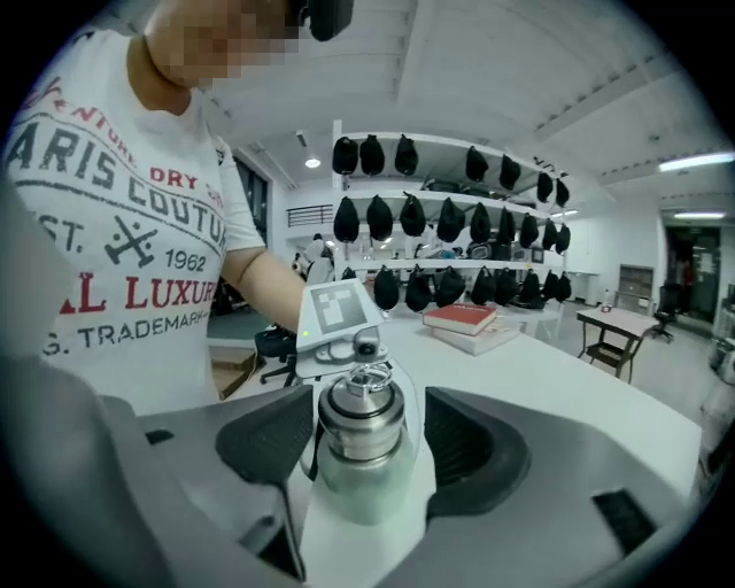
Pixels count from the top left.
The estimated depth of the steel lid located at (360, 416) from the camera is 0.077 m.
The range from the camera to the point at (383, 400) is 0.087 m.
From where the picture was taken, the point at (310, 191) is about 5.835 m away.
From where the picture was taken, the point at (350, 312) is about 0.171 m away.
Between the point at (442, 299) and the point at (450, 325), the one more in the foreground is the point at (450, 325).
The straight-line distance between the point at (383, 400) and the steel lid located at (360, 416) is 0.016 m.
